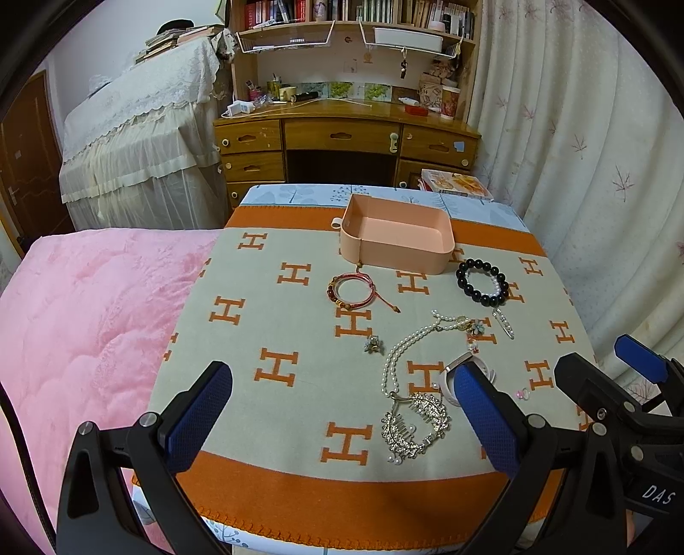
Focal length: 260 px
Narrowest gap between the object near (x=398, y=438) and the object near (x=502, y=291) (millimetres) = 37 millimeters
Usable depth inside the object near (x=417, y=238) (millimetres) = 45 millimeters
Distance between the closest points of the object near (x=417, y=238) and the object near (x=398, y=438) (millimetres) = 69 millimeters
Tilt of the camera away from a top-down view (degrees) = 43 degrees
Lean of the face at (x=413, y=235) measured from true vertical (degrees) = 89 degrees
